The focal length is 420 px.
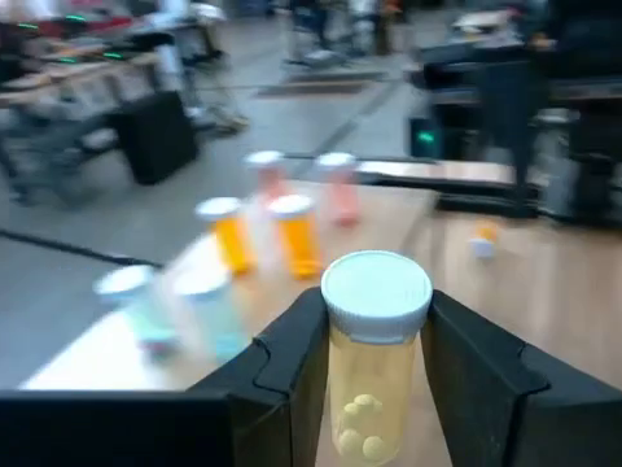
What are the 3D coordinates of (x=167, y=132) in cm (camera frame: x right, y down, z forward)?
(-110.1, -77.7, 334.3)

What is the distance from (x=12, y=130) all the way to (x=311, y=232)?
3669 millimetres

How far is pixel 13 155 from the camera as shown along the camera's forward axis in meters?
3.41

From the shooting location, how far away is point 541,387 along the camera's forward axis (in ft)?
0.19

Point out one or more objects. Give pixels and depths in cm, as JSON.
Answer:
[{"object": "yellow bottle", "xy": [371, 350], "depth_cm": 9.8}]

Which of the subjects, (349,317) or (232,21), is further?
(232,21)

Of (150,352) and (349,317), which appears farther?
(150,352)

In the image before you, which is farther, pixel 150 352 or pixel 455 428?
pixel 150 352

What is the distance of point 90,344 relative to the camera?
0.31 meters

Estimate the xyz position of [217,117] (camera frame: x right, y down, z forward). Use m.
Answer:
(-0.913, -1.139, 4.211)

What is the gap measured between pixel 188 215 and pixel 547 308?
2583mm

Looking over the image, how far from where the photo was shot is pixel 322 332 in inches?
3.25

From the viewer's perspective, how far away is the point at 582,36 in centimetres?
20.1

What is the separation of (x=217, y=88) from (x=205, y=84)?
252mm

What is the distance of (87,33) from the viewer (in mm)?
3781

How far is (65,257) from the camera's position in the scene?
8.558 feet

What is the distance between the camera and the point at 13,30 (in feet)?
10.46

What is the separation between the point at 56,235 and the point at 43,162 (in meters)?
0.66
